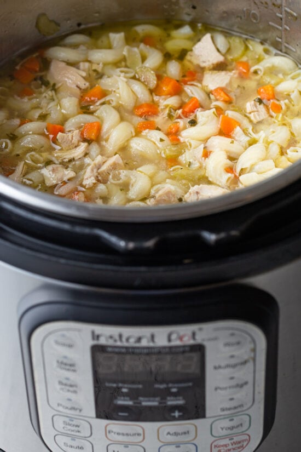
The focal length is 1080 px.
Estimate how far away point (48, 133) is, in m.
0.741
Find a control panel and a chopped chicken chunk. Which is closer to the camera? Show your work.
Control panel: at (150, 387), depth ≈ 57.5 cm
Chopped chicken chunk: at (203, 192), depth ≈ 67.1 cm
Depths: 57.5 < 67.1
Closer to the camera: control panel
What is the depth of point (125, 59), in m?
0.799
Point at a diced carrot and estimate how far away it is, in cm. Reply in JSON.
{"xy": [167, 87], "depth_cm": 76.7}
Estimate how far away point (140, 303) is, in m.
0.543
